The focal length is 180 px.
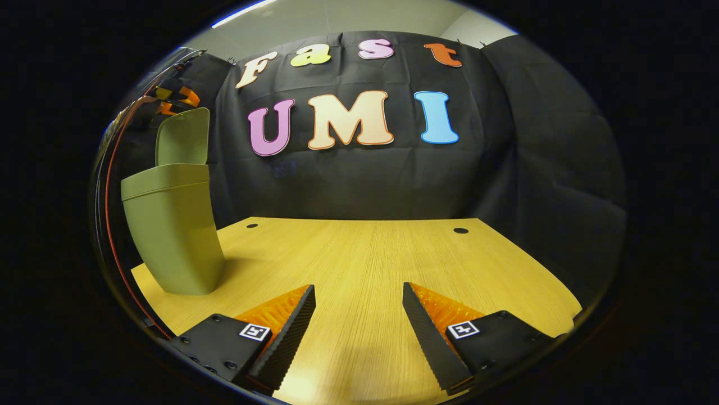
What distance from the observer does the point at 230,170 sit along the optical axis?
0.819m

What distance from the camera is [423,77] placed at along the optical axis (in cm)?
58.6

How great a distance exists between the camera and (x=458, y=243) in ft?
1.481

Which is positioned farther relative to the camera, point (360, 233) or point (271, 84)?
point (271, 84)

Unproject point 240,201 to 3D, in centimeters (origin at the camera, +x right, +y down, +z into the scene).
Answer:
(-68.6, -4.3, 86.0)

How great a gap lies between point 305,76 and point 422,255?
103.4cm

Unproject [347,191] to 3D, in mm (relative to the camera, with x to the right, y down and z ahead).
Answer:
(-53, -81, 757)

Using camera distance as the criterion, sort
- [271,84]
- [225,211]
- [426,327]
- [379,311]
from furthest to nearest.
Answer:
[225,211] → [271,84] → [379,311] → [426,327]

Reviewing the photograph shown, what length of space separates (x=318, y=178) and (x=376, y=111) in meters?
0.420

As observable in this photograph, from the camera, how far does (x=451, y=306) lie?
0.310 feet

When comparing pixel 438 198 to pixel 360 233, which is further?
pixel 438 198

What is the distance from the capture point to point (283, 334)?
6.7cm

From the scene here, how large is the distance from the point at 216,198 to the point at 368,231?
0.894 metres

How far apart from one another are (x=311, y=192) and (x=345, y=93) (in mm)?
546

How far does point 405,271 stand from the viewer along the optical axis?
1.139ft

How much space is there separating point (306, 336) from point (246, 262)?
30.1cm

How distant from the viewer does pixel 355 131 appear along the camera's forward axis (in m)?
0.693

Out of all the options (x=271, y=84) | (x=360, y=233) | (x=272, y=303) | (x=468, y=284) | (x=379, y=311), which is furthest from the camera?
(x=271, y=84)

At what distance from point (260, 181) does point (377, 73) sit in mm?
843

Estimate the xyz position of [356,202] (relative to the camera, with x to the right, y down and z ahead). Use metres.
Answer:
(-0.015, -0.029, 0.762)

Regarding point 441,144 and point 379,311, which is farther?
point 441,144

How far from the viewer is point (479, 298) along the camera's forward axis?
217mm

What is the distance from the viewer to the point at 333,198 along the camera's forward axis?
0.774 m
